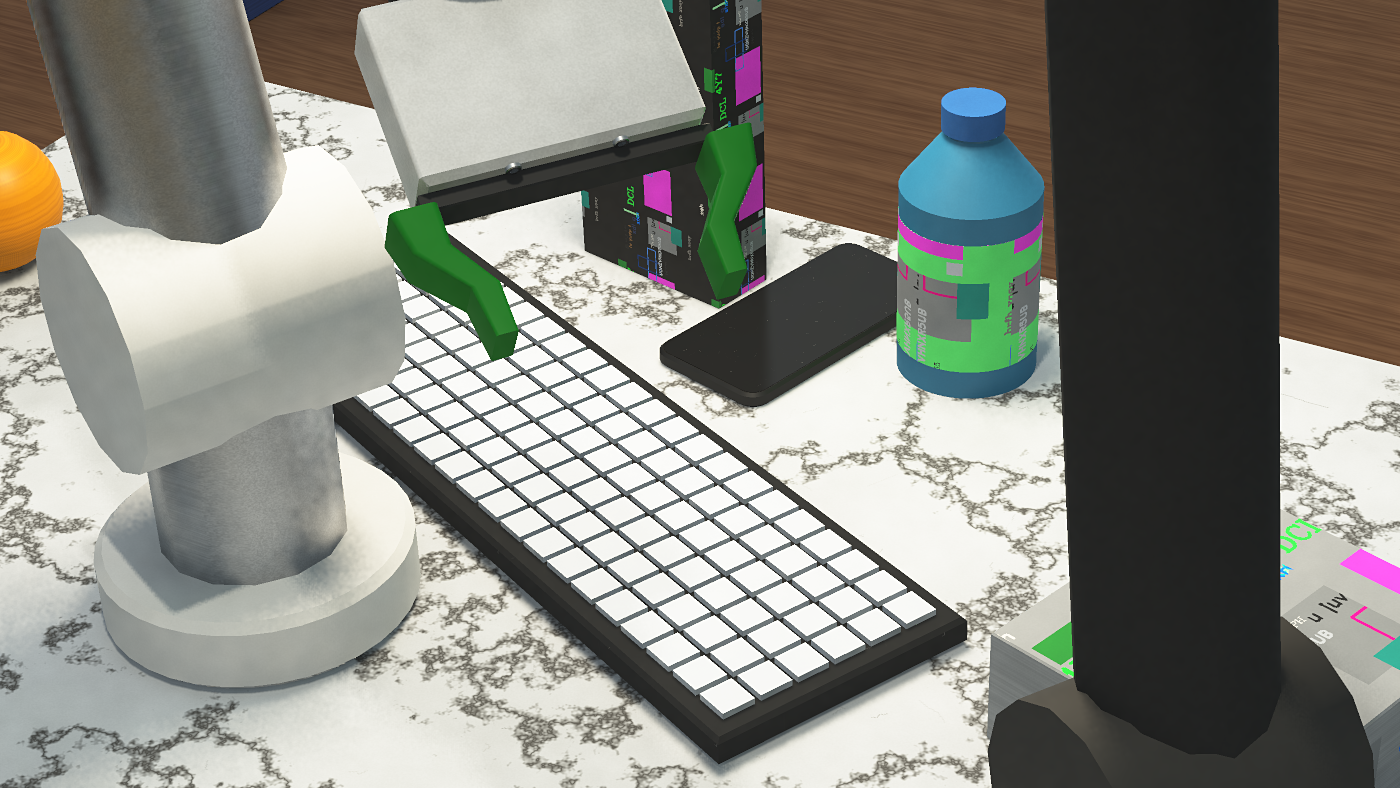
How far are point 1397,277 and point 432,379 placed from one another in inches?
68.87

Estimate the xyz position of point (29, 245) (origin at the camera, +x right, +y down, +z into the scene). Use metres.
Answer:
(-0.351, -0.078, 1.382)

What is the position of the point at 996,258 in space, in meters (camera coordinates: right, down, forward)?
(0.139, -0.063, 1.235)

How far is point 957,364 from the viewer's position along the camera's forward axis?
126.6 centimetres

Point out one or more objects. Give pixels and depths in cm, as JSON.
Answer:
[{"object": "phone", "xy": [790, 326], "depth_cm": 132.1}]

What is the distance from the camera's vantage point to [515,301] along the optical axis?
4.372 feet

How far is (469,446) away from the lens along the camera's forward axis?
48.28 inches

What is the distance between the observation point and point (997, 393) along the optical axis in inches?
50.29

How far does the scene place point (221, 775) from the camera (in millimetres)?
1062

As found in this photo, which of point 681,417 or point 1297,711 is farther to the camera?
point 681,417

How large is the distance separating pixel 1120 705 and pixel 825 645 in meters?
0.294

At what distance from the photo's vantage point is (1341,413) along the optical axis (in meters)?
1.256

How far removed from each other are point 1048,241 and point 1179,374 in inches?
84.57

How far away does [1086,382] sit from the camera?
768 mm

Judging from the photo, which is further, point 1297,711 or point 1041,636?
point 1041,636

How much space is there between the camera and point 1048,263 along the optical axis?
9.318 feet

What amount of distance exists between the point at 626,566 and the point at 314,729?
153mm

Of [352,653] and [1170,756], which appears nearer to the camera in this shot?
[1170,756]
